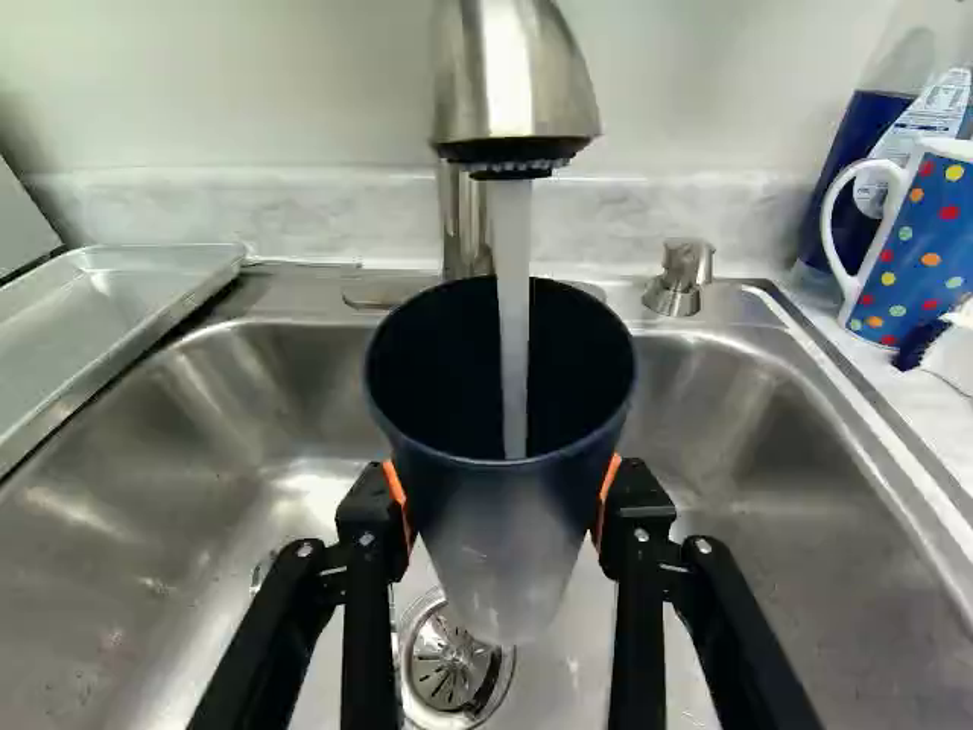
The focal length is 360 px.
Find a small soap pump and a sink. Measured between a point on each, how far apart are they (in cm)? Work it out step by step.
Small soap pump: at (683, 277), depth ≈ 32.2 cm
Sink: at (169, 412), depth ≈ 30.8 cm
Difference in the image plane ≈ 46.5 cm
Depth difference = 32.2 - 30.8 = 1.4 cm
Straight-line distance = sqrt(difference in the image plane^2 + depth difference^2) = sqrt(46.5^2 + 1.4^2) = 46.5 cm
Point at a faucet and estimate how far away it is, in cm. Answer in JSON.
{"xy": [516, 92], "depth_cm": 9.0}
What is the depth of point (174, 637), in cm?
30.5
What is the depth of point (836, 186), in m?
0.275
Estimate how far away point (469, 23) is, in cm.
9.7
